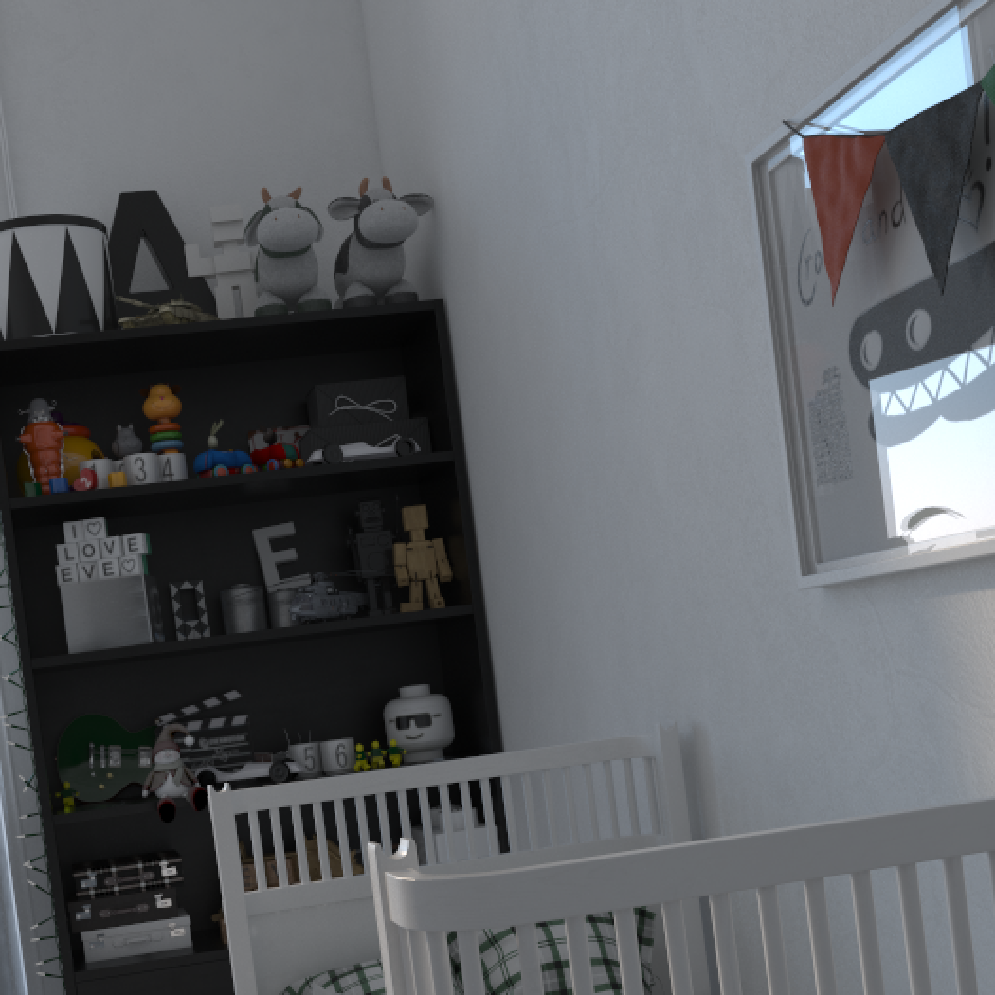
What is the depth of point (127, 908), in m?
3.380
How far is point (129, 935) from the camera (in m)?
3.385
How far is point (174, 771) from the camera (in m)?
3.183
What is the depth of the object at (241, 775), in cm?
337.9
